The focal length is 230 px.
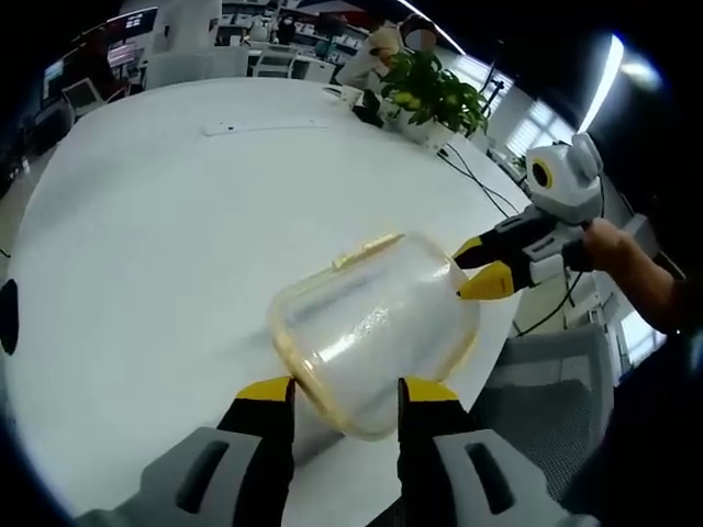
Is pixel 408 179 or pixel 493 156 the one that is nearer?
pixel 408 179

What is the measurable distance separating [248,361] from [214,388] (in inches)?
1.47

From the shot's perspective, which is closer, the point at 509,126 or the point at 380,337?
the point at 380,337

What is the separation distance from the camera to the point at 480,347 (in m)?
0.268

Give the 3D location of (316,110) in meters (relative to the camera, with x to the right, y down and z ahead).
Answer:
(-0.089, -0.464, 0.547)

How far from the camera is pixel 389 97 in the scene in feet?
2.095

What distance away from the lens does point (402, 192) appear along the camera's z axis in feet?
1.337

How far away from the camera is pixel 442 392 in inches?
3.34

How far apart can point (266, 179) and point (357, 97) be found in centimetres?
58.0

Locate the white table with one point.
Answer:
[143,220]

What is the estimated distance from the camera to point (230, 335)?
6.71 inches

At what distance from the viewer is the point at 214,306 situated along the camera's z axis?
0.177 m

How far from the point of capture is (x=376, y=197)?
363 millimetres

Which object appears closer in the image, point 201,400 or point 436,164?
point 201,400

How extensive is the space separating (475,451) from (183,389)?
188mm

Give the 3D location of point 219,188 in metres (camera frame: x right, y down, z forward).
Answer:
(-0.166, -0.108, 0.254)

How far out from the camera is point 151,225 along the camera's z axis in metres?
0.187

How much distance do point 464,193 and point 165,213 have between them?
660 mm
